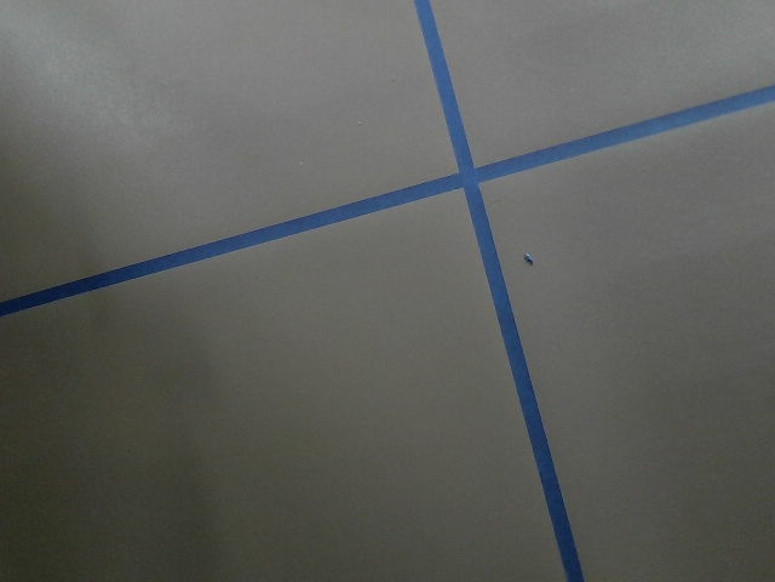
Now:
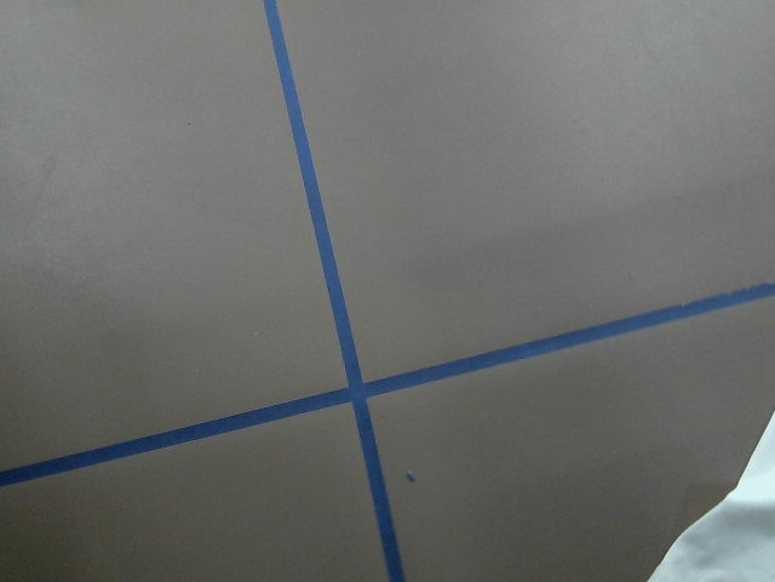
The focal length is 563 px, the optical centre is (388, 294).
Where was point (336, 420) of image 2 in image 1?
[447, 206]
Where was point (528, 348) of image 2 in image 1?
[659, 122]
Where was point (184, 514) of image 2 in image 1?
[301, 301]
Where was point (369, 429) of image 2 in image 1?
[483, 215]
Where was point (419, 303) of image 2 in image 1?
[535, 81]
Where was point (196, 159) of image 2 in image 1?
out of view
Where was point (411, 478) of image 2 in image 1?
[529, 261]
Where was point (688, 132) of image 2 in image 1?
out of view
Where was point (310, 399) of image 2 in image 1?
[420, 187]
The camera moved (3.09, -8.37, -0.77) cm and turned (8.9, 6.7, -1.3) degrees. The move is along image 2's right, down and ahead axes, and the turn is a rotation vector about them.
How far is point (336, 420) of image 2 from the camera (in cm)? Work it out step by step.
In image 1: (447, 206)
Lens distortion: small
Corrected for the turn = (447, 206) rotated by (-8.9, -6.7, 1.3) degrees = (381, 295)
Shift in y = 295 - 420 = -125 px
Pixels from centre = 295 - 294 = 1 px
Depth = (focal length * move down - pixels from centre * move ahead) / shift = (563 * (-8.37) - 1 * (-0.77)) / (-125) = (-4712.31 - (-0.77)) / (-125) = -4711.54 / (-125) = 37.7 cm
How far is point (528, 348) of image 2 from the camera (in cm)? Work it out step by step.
In image 1: (659, 122)
Lens distortion: small
Corrected for the turn = (659, 122) rotated by (-8.9, -6.7, 1.3) degrees = (577, 225)
Shift in y = 225 - 348 = -123 px
Pixels from centre = 225 - 294 = -69 px
Depth = (focal length * move down - pixels from centre * move ahead) / shift = (563 * (-8.37) - (-69) * (-0.77)) / (-123) = (-4712.31 - 53.13) / (-123) = -4765.44 / (-123) = 38.7 cm
